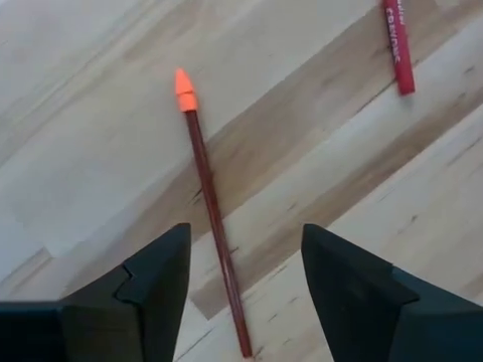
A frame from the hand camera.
1. After turning the image 90 degrees counterclockwise, is the red-brown pencil @ (212, 217) below or above the red crayon @ (398, 44)?
Below.
2. Reading the image line by line, starting at the top like a page of text, which of the red crayon @ (398, 44) or the red-brown pencil @ (212, 217) comes later?
The red-brown pencil.
3. Suppose I mirror this picture across its vertical axis. Would the red crayon @ (398, 44) then appear on the right or left?
Left.
4. Trimming the image upward from its lower edge, which of the red-brown pencil @ (212, 217) or the red crayon @ (398, 44) is the first to be trimmed off?
The red-brown pencil.
